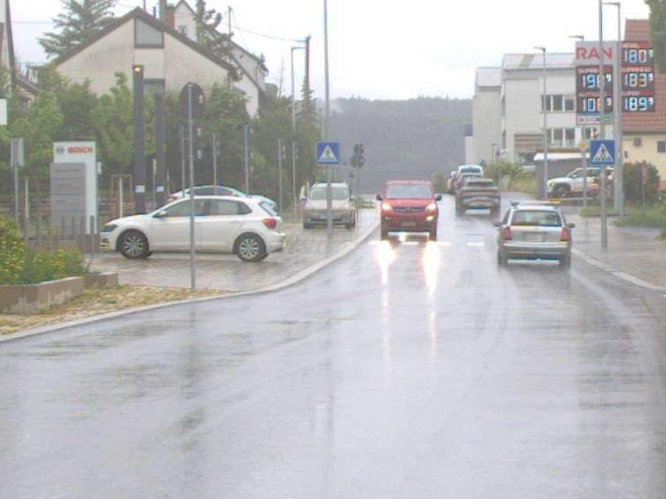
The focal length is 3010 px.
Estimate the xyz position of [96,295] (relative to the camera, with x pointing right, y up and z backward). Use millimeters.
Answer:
(-3322, -643, -42663)

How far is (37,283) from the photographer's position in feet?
129

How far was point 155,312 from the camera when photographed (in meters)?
39.7

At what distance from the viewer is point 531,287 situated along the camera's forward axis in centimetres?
6872

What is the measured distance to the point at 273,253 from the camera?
66.0 meters

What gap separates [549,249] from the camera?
68585 mm

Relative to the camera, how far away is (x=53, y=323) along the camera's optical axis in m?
36.9

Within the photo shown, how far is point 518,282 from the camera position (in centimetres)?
6888

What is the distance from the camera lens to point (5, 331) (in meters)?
34.4

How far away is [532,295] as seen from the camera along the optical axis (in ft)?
225
